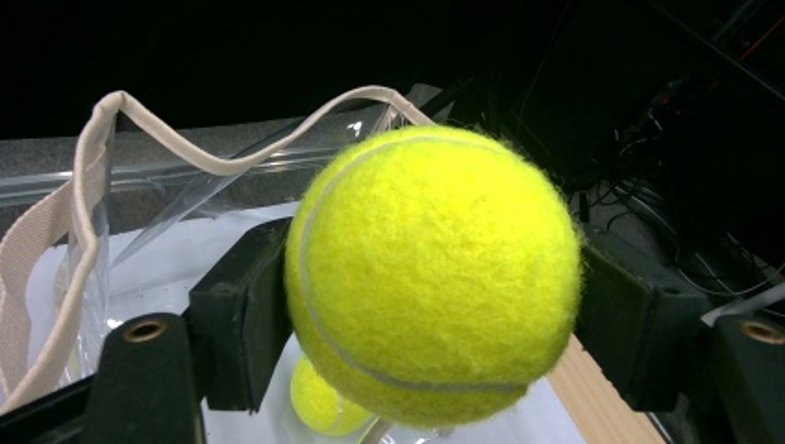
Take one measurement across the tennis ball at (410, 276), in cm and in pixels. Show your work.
Real size ≈ 5.9 cm
Edges: (286, 276), (580, 276)
Apparent size = 580 - 286 = 294 px
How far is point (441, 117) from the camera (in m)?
1.492
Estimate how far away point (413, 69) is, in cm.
136.6
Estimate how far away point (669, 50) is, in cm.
113.3
